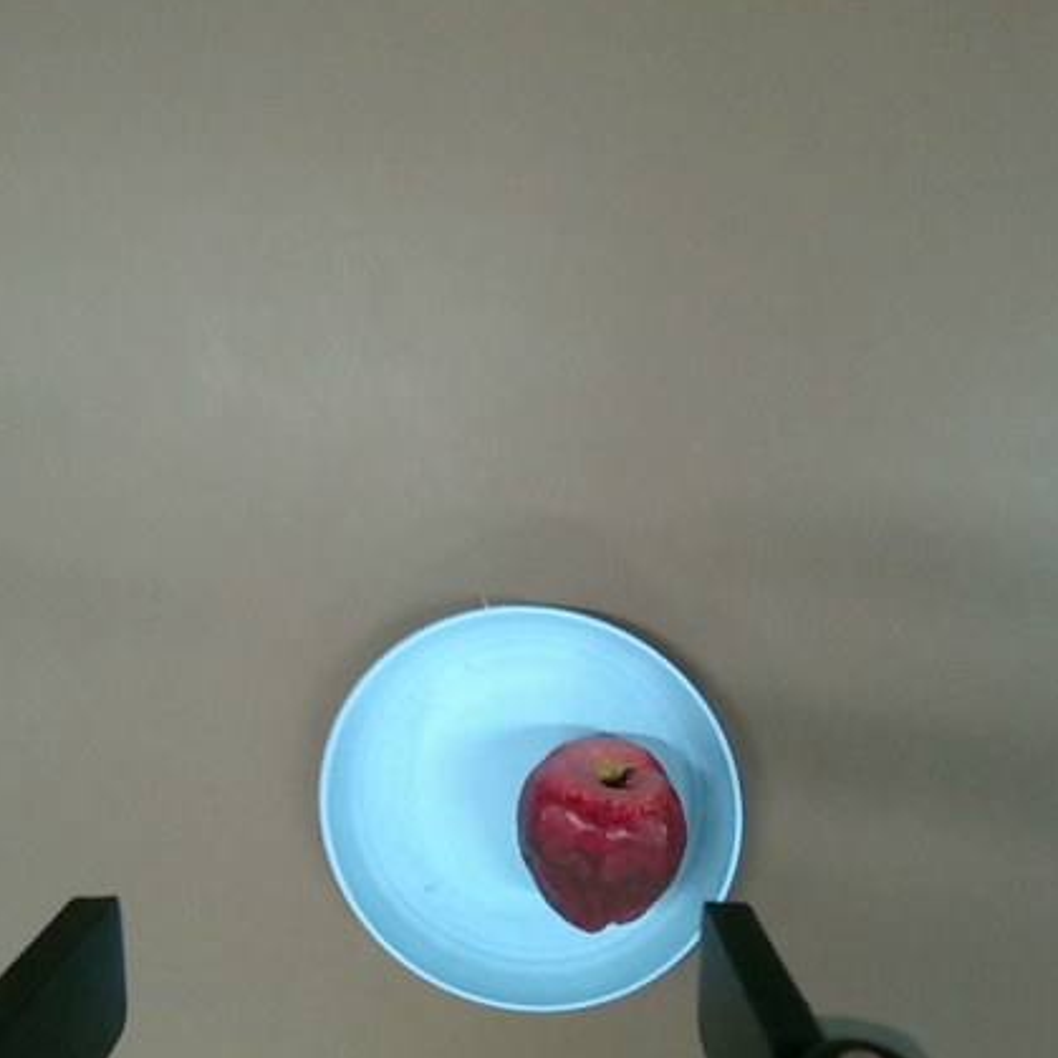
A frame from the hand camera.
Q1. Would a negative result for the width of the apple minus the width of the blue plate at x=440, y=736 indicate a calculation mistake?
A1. no

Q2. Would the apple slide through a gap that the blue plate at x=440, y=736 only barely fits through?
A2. yes

